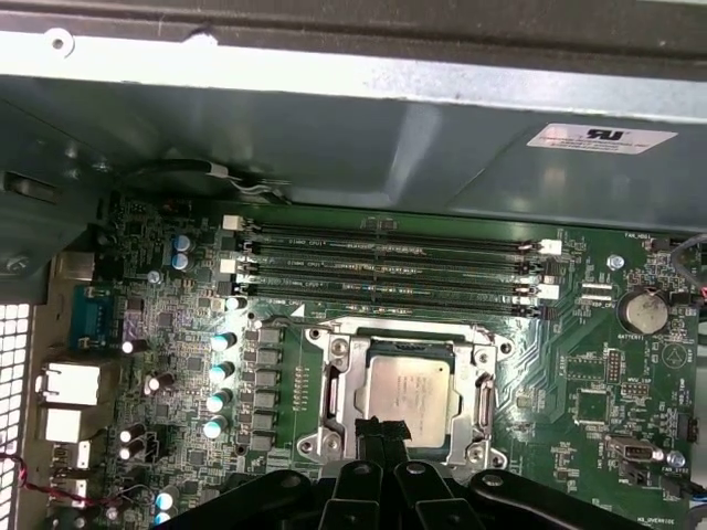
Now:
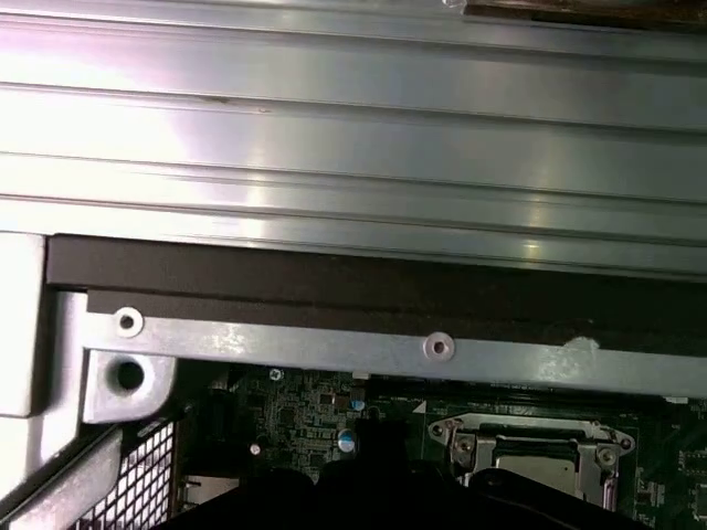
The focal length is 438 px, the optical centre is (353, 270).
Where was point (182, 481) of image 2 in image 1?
[43, 370]
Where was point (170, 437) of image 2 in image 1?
[25, 319]
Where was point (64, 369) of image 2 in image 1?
out of view
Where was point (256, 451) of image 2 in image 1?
[129, 349]
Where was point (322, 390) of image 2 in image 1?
[200, 293]
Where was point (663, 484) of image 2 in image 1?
[543, 389]
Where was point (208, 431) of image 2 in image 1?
[82, 330]
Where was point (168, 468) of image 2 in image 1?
[21, 350]
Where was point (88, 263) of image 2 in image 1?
out of view
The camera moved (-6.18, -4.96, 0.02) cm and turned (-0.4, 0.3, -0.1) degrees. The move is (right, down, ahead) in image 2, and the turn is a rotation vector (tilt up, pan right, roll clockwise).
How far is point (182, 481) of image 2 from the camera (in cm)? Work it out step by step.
Same point in image 1: (43, 370)
Lens distortion: small
Corrected for the turn = (43, 370) rotated by (0.4, -0.3, 0.1) degrees = (40, 367)
Shift in x = 40 − 182 = -142 px
Pixels from centre = 40 − 353 = -313 px
Depth = (focal length × move right − pixels from centre × move ahead) / shift = (438 × (-6.18) − (-313) × 0.02) / (-142) = (-2706.84 − (-6.26)) / (-142) = -2700.58 / (-142) = 19.0 cm
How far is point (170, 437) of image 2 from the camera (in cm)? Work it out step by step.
Same point in image 1: (25, 319)
Lens distortion: small
Corrected for the turn = (25, 319) rotated by (0.4, -0.3, 0.1) degrees = (22, 316)
Shift in x = 22 − 170 = -148 px
Pixels from centre = 22 − 353 = -331 px
Depth = (focal length × move right − pixels from centre × move ahead) / shift = (438 × (-6.18) − (-331) × 0.02) / (-148) = (-2706.84 − (-6.62)) / (-148) = -2700.22 / (-148) = 18.2 cm
